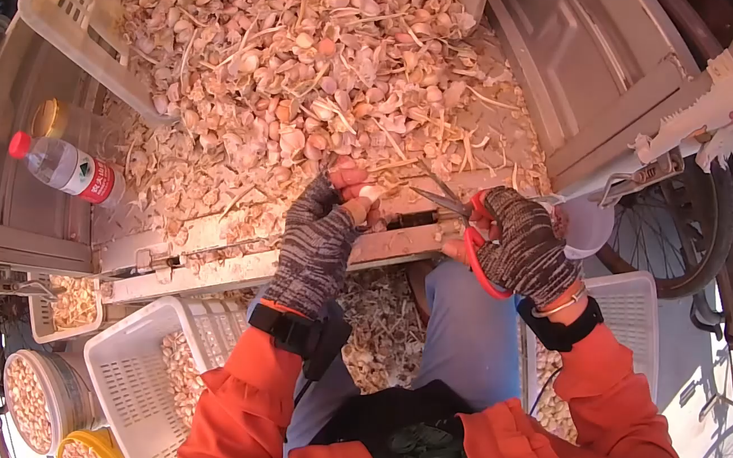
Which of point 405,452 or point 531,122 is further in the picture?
point 531,122

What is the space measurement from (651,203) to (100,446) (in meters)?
1.492

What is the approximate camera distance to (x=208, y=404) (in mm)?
255

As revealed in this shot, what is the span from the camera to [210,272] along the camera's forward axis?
448mm

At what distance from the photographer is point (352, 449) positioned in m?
0.262

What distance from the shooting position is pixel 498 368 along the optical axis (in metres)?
0.410

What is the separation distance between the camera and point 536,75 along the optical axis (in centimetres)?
44.0

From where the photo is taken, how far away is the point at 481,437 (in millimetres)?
244

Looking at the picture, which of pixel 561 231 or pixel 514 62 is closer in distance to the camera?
pixel 514 62

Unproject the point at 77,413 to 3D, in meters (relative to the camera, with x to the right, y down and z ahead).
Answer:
(-0.837, 0.501, 0.620)

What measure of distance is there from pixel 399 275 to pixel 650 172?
2.151 ft

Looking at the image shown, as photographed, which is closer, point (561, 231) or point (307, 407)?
point (307, 407)

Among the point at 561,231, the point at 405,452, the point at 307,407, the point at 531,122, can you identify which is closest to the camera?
the point at 405,452

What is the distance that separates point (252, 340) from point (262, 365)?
26mm

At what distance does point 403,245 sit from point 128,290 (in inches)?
16.94

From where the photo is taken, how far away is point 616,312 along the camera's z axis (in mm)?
746

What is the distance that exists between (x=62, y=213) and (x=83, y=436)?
1.956 feet

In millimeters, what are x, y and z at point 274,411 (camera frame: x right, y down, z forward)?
(-83, 162, 270)

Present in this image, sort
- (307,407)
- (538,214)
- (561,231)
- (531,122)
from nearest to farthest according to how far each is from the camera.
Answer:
(538,214), (307,407), (531,122), (561,231)

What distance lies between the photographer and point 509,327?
16.70 inches

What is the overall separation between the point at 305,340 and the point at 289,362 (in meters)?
0.028

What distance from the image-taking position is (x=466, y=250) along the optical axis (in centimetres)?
32.5

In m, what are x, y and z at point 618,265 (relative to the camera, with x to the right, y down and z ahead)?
(0.773, 0.089, 0.850)
